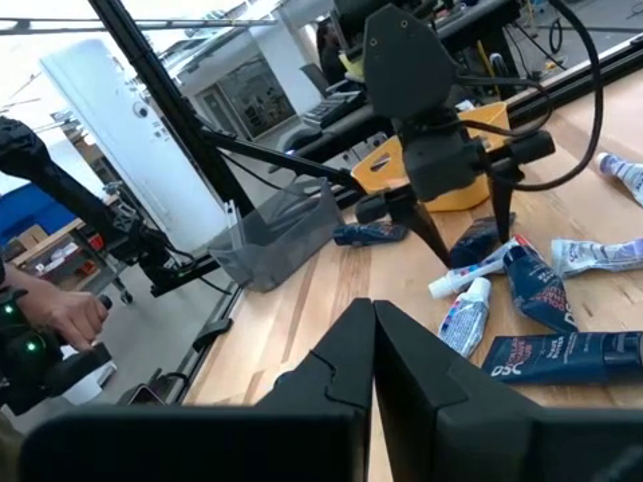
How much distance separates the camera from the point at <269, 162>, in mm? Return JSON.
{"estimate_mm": 779}
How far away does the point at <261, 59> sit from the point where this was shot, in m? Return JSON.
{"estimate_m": 4.678}
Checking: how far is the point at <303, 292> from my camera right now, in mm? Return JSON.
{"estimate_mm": 582}
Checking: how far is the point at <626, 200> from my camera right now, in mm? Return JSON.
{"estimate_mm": 382}
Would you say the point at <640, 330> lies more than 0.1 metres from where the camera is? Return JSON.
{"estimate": true}
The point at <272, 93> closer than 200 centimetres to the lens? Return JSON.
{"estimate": false}
